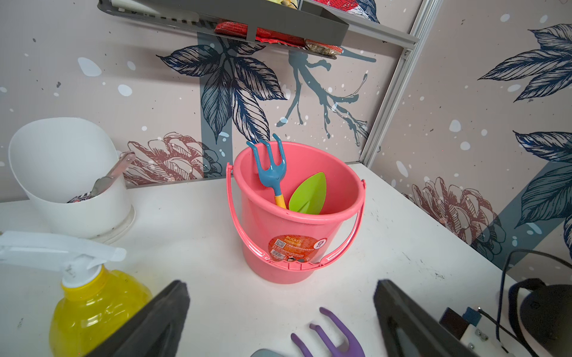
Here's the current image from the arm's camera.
Need the left-right offset of the bucket at (273, 227) wrt the fingertips.
=> Left: 0.012 m.
Which side of the fingers is the blue fork at (271, 176) on, and how far over?
=> Left: 0.021 m.
how far till the fingertips are even with the blue fork at (271, 176)
=> About 0.273 m.
Along the gripper's forward direction, how far do the fingertips have left to the bucket at (273, 227)?
=> About 0.145 m.
